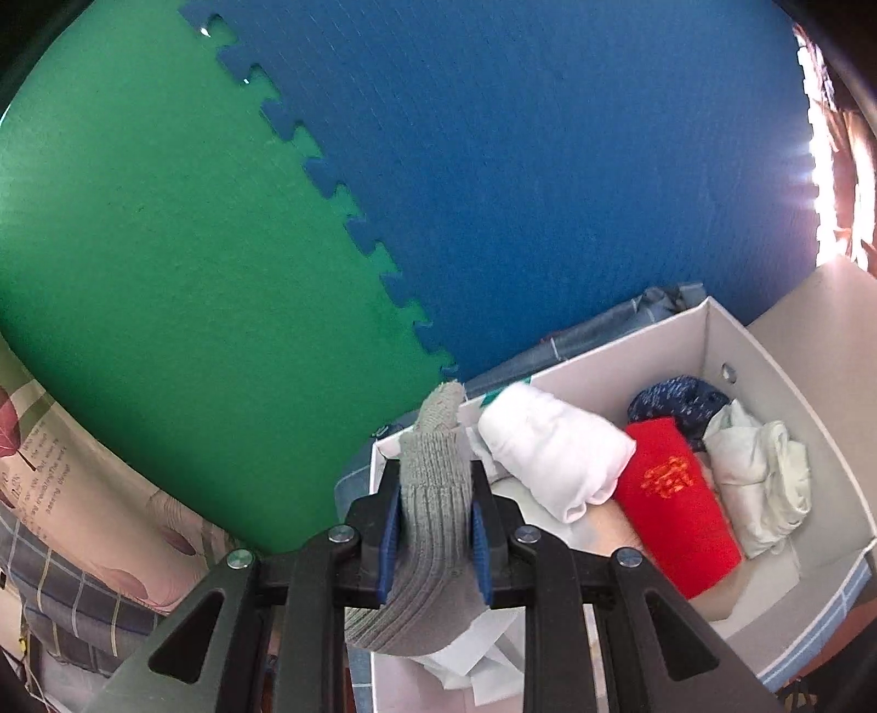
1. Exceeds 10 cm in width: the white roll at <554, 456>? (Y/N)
N
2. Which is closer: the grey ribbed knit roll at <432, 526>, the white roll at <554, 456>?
the grey ribbed knit roll
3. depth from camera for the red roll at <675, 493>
146 mm
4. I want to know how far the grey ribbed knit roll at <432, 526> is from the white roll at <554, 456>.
111 mm
